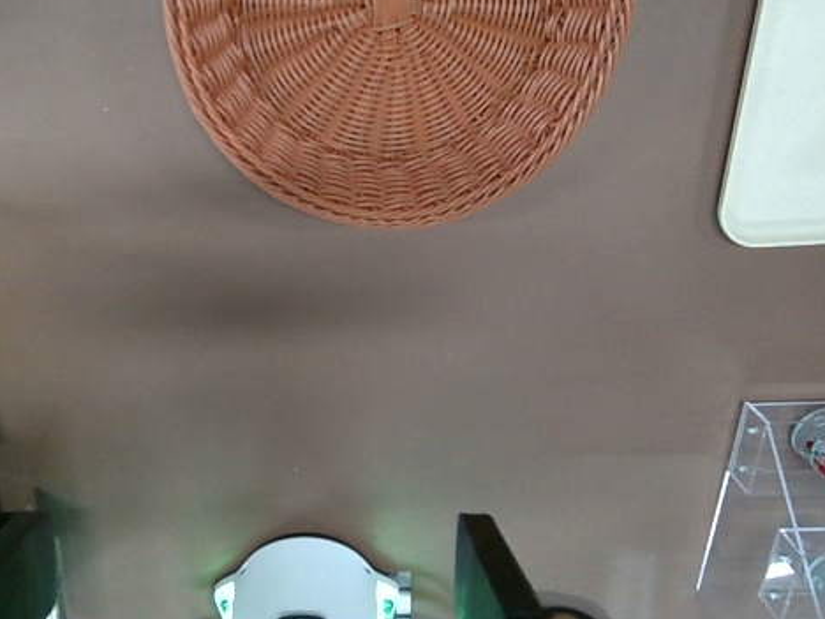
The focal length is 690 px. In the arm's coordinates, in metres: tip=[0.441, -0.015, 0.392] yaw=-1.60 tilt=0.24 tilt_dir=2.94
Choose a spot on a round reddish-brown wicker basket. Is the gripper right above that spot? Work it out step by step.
Round reddish-brown wicker basket: pixel (395, 41)
Where the gripper would land: (310, 189)
Gap right in the picture: about 0.057 m
Gap up in the picture: about 0.096 m
Picture right, in the arm's axes = (cos(yaw), sin(yaw)) = (cos(-1.60), sin(-1.60)) = (-0.029, -1.000)
Picture up, in the arm's axes = (-sin(yaw), cos(yaw)) = (1.000, -0.029)
Move = gap right * picture right + gap up * picture up = 0.057 * (-0.029, -1.000) + 0.096 * (1.000, -0.029) = (0.094, -0.060) m
Target = tip + move = (0.441, -0.015) + (0.094, -0.060) = (0.535, -0.075) m
Distance to move = sqrt(0.094^2 + (-0.060)^2) = 0.112 m
Lined up (within 0.02 m)? 0.112 >= 0.02, so no
